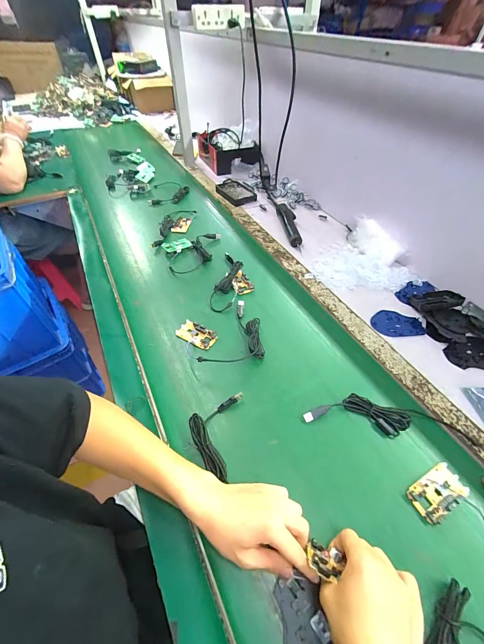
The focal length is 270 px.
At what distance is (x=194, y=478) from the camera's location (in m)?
0.342

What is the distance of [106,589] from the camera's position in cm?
29.0

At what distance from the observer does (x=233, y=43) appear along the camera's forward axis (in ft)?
3.774

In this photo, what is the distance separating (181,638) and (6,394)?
318mm

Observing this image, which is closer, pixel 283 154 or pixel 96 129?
pixel 283 154

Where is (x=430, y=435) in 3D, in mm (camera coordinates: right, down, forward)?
(306, 184, 437)

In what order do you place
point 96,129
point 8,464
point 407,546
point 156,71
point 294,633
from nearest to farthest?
1. point 8,464
2. point 294,633
3. point 407,546
4. point 96,129
5. point 156,71

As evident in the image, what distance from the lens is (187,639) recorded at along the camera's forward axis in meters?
0.288

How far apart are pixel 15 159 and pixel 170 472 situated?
1.378 m

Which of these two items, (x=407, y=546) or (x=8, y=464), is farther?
(x=407, y=546)

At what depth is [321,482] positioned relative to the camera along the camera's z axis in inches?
15.79

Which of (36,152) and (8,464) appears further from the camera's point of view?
(36,152)

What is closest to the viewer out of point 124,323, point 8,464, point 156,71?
point 8,464

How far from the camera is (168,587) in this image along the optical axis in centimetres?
31.6

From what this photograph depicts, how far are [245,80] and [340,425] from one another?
4.063ft

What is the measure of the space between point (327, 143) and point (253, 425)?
3.532ft

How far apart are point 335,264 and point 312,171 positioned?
25.52 inches

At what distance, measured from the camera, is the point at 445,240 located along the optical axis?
0.827m

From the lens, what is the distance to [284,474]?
0.407 metres

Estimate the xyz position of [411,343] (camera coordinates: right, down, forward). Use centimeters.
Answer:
(35.2, 4.6, 56.3)

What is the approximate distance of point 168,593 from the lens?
0.312 m

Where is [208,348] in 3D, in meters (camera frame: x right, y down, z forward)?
(-0.067, 0.054, 0.542)

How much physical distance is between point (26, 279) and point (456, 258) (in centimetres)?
141.5
